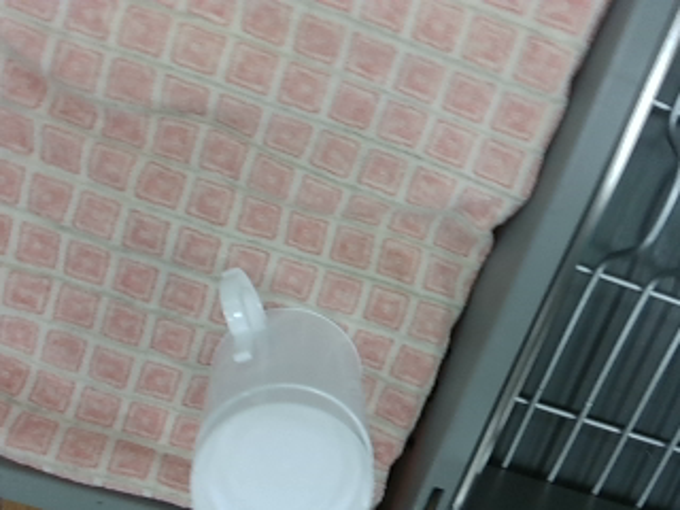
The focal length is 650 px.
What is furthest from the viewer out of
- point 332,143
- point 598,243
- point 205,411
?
point 598,243

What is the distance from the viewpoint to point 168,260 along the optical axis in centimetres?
28.7

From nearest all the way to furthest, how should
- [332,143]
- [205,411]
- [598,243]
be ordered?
[205,411] → [332,143] → [598,243]

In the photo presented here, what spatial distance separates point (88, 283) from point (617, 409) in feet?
1.003

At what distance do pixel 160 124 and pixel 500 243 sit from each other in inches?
6.29

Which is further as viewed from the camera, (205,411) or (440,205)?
(440,205)

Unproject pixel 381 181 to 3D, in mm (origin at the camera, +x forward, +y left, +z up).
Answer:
(284, -13, 32)

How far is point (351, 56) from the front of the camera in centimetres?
27.1

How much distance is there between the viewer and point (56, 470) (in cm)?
29.2

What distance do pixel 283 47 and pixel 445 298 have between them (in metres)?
0.132

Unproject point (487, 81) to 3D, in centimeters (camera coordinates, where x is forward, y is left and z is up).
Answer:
(27.2, -5.7, 7.2)

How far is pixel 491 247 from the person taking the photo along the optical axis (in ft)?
0.996

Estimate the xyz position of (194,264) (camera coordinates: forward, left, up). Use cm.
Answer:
(28.7, 6.9, -0.5)

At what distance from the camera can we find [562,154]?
0.269 metres

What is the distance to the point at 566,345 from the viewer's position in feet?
1.251

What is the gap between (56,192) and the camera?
0.284m

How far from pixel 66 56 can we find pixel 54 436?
0.547 ft

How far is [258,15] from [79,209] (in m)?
0.113

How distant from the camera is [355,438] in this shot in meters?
0.236

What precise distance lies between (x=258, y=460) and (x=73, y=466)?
0.356 feet

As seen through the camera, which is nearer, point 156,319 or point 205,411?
point 205,411

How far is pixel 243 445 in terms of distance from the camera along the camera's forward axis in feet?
0.762

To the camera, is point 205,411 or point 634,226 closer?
point 205,411
